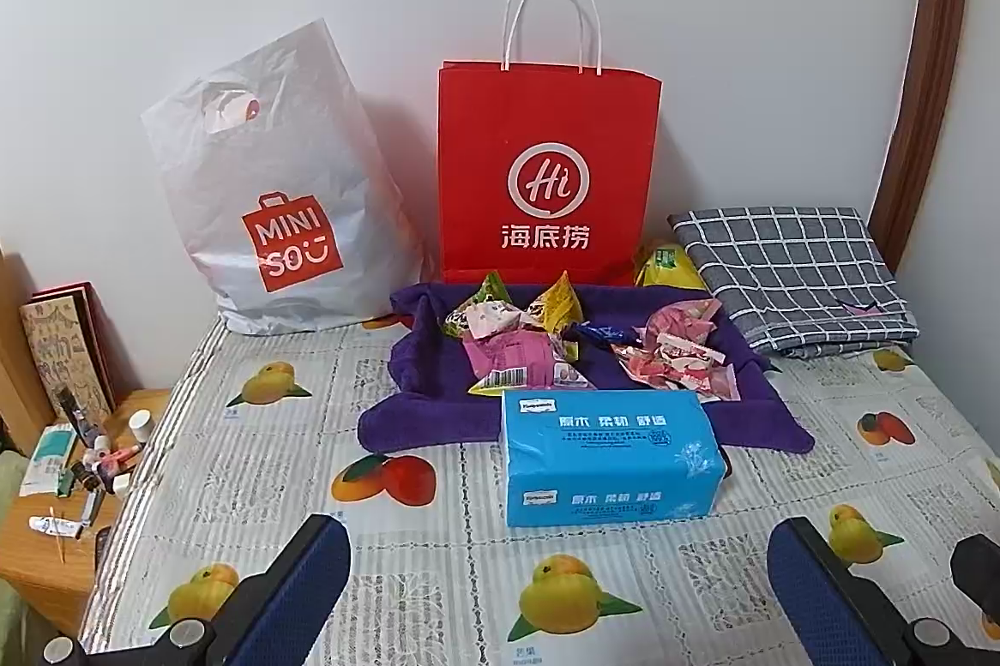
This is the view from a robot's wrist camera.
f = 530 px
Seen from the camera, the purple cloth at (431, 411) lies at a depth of 40.7 cm.
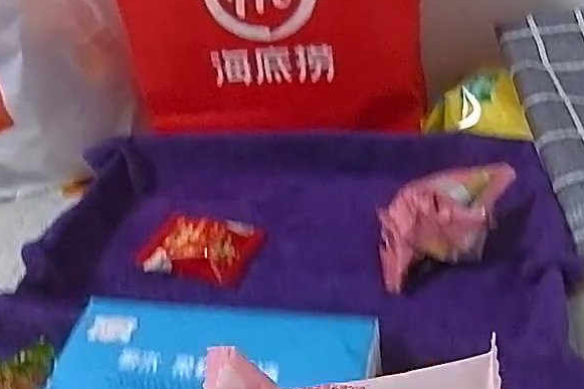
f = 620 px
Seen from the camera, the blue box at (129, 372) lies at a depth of 27.2 cm.
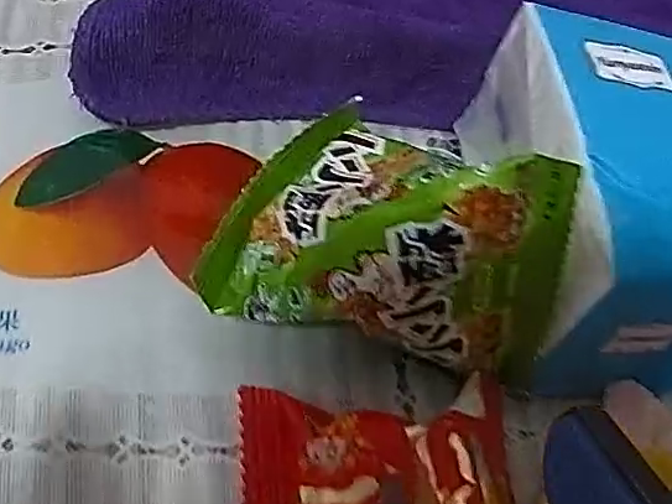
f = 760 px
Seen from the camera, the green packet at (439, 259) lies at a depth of 15.0 cm.
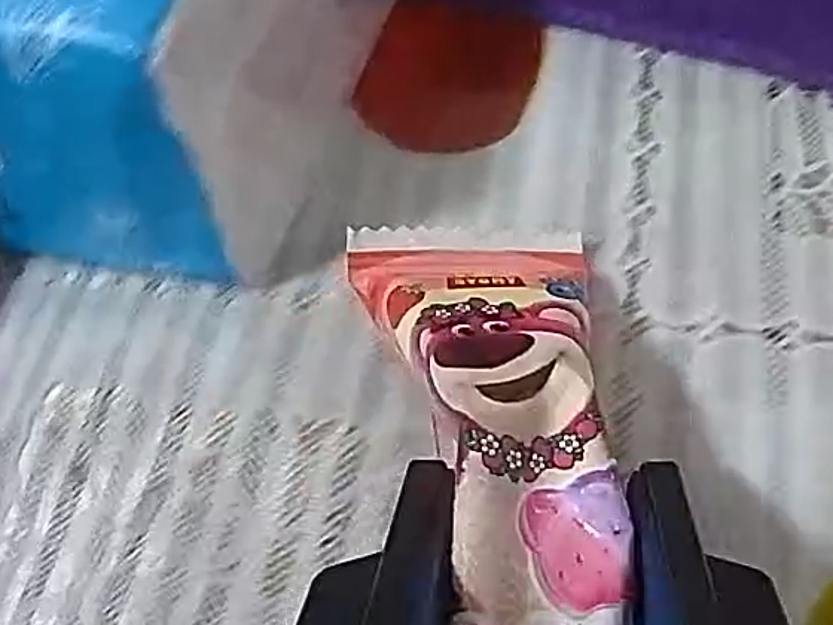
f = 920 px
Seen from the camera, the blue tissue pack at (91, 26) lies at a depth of 11.7 cm.
